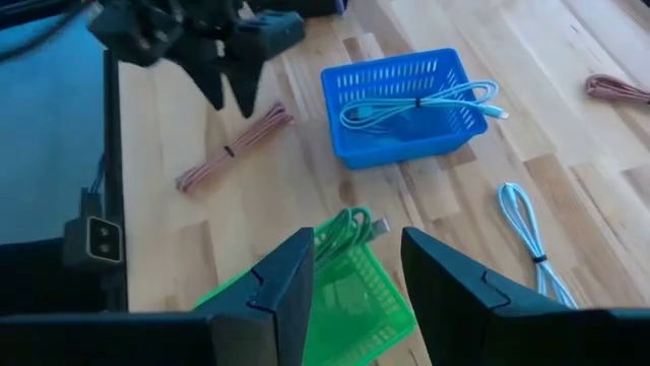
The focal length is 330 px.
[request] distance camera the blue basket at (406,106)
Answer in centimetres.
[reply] About 36.7 centimetres.
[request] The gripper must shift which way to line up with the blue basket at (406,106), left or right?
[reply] Right.
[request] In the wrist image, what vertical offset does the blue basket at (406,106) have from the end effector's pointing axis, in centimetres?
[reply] 0.8 centimetres up relative to the gripper axis.
